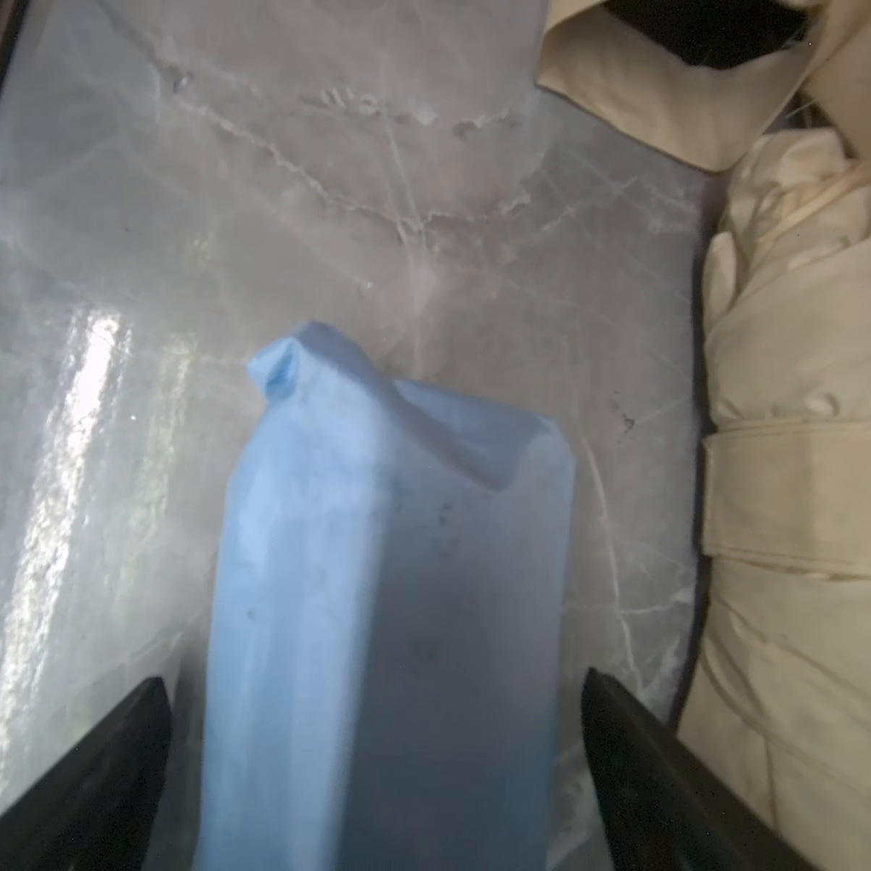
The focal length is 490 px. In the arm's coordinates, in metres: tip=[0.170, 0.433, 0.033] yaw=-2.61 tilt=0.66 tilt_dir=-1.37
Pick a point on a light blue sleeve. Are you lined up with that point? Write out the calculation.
Light blue sleeve: pixel (377, 757)
Spot straight below the gripper: (384, 707)
Offset right in the picture: about -0.006 m
Offset up in the picture: about 0.000 m
Picture right, in the arm's axes = (cos(yaw), sin(yaw)) = (cos(-2.61), sin(-2.61)) = (-0.862, -0.507)
Picture up, in the arm's axes = (-sin(yaw), cos(yaw)) = (0.507, -0.862)
Move = offset right * picture right + offset up * picture up = -0.006 * (-0.862, -0.507) + 0.000 * (0.507, -0.862) = (0.005, 0.003) m
Target = tip + move = (0.170, 0.433) + (0.005, 0.003) = (0.175, 0.436) m
Distance to move = sqrt(0.005^2 + 0.003^2) = 0.006 m
Lined up (within 0.02 m)? 0.006 < 0.02, so yes
